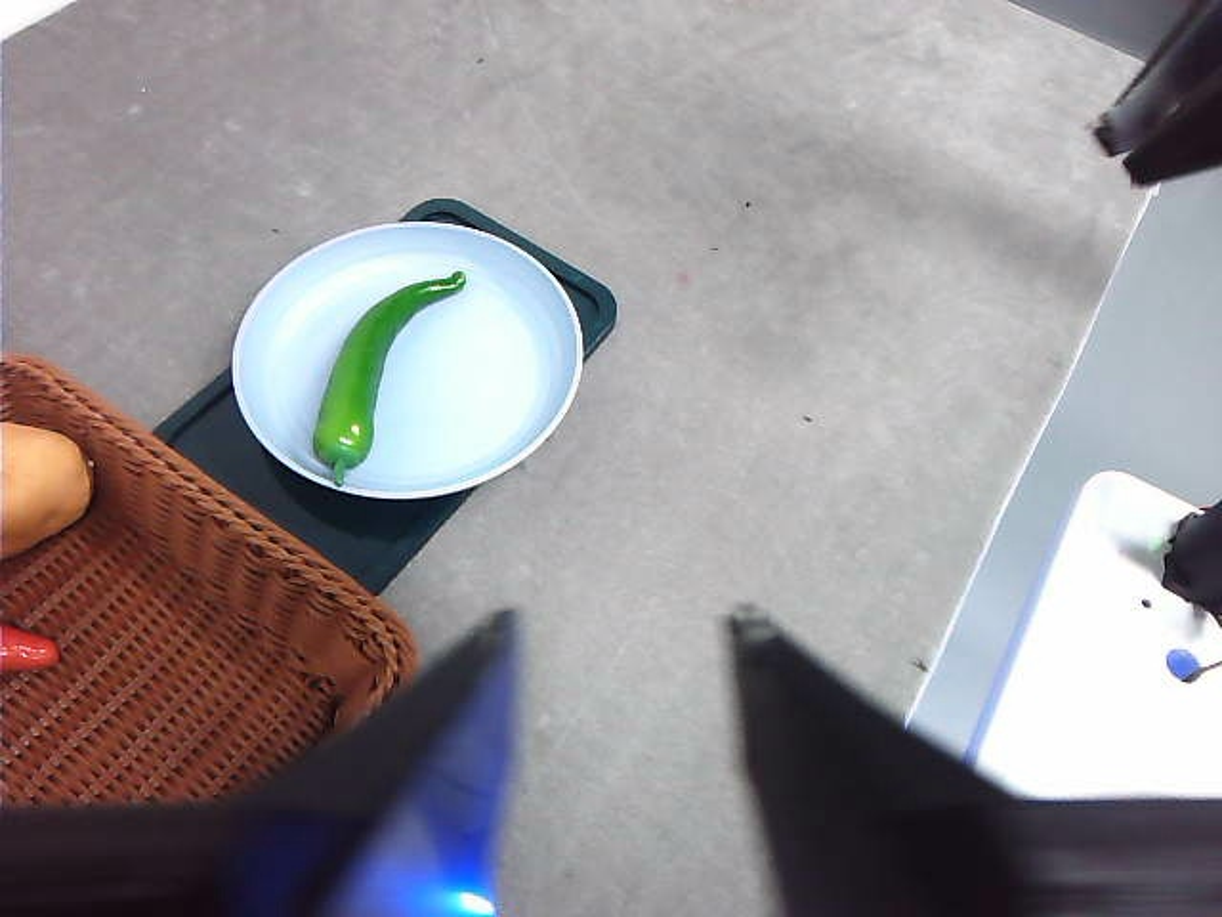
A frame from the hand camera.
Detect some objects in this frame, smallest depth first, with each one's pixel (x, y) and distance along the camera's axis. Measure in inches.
red chili pepper: [20, 650], 15.9 in
brown wicker basket: [205, 646], 16.9 in
green chili pepper: [342, 434], 18.6 in
white plate: [1087, 703], 18.6 in
black tray: [373, 541], 18.7 in
white plate: [482, 377], 21.1 in

